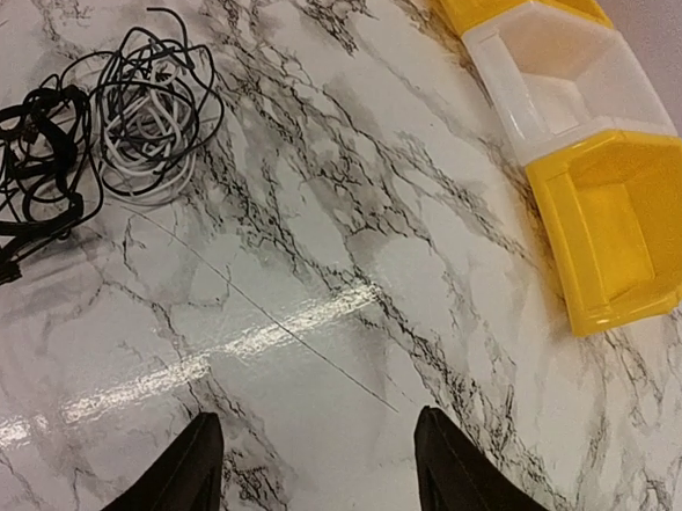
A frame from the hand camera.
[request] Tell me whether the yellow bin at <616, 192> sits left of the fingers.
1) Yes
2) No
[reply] 2)
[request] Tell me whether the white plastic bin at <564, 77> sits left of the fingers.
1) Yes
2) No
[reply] 2)
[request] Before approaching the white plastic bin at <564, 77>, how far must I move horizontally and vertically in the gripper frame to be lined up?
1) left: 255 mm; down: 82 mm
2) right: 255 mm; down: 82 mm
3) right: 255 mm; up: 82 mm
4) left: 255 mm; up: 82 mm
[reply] 3)
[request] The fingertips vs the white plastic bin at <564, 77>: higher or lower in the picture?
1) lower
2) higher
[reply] 1)
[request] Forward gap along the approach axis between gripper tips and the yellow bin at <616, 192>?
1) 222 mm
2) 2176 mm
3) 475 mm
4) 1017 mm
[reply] 1)
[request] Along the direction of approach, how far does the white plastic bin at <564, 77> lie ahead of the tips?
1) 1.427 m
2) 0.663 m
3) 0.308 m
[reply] 3)
